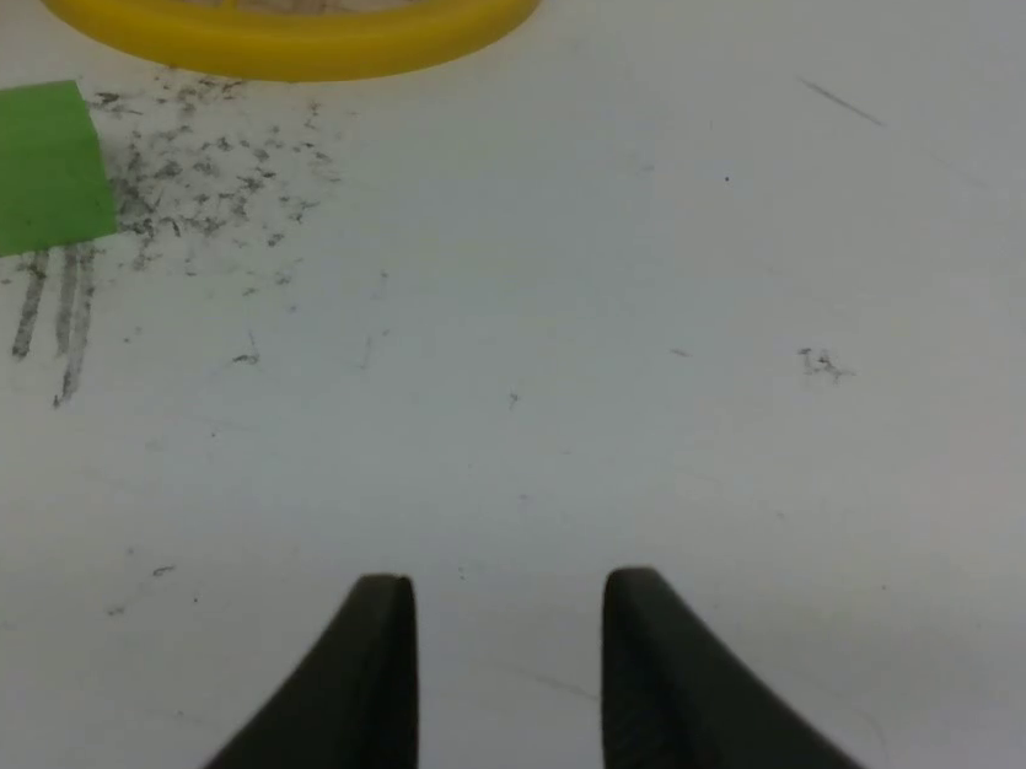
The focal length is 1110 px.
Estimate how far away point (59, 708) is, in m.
0.227
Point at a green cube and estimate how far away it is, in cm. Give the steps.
Location: (31, 141)
Edges: (17, 89), (56, 245)
Apparent span = sqrt((56 - 17)**2 + (245 - 89)**2) = 161 px
Physical span ~ 4.6 cm
Distance from the camera = focal length * physical span / apparent span = 1110 * 4.6 / 161 = 31.7 cm
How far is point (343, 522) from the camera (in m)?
0.266
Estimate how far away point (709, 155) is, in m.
0.393
